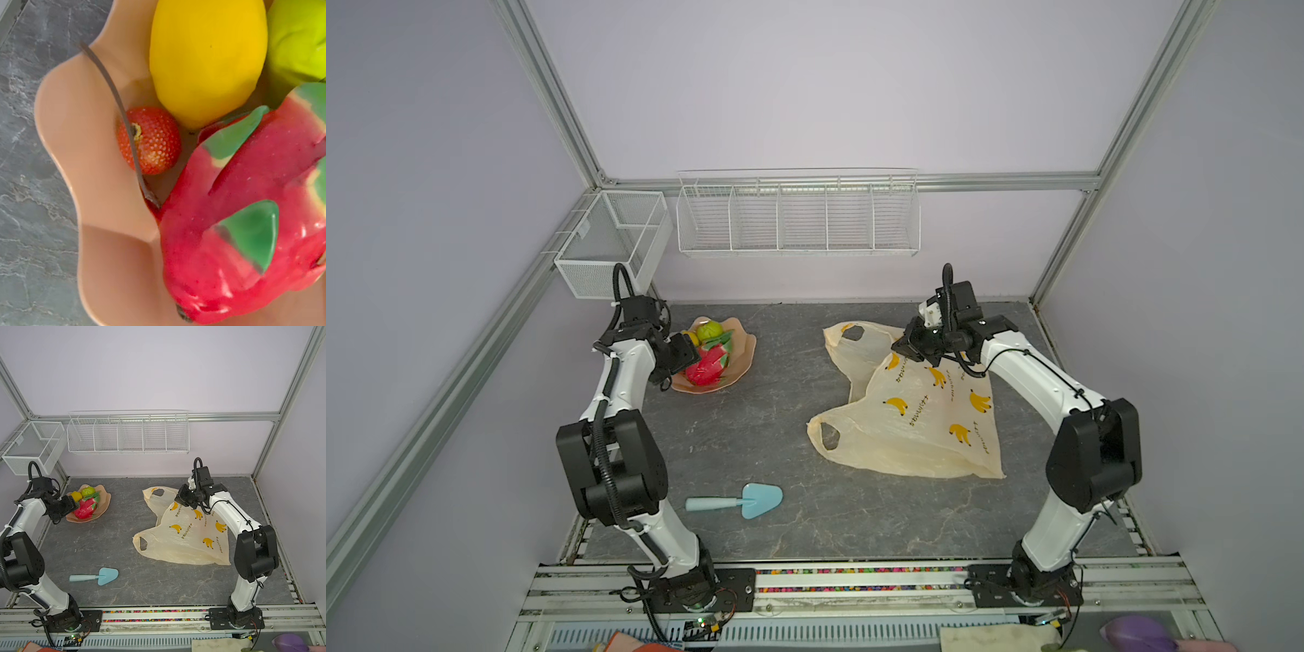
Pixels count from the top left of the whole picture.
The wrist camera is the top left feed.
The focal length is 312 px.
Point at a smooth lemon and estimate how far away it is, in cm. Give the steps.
Position in the image: (208, 38)
Opposite edges: (150, 72), (264, 7)
Size in pixels = sqrt((264 - 150)**2 + (72 - 7)**2) = 131 px
True size ~ 6.6 cm
Depth = focal length * true size / size in pixels = 312 * 6.6 / 131 = 15.7 cm
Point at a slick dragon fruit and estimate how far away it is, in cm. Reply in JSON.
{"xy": [254, 216], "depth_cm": 12.5}
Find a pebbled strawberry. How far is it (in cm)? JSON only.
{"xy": [151, 140], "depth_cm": 16.7}
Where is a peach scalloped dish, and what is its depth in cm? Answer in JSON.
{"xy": [120, 274], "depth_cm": 17.0}
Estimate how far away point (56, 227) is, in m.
0.211
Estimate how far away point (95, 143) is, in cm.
17.2
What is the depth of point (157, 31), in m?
0.158
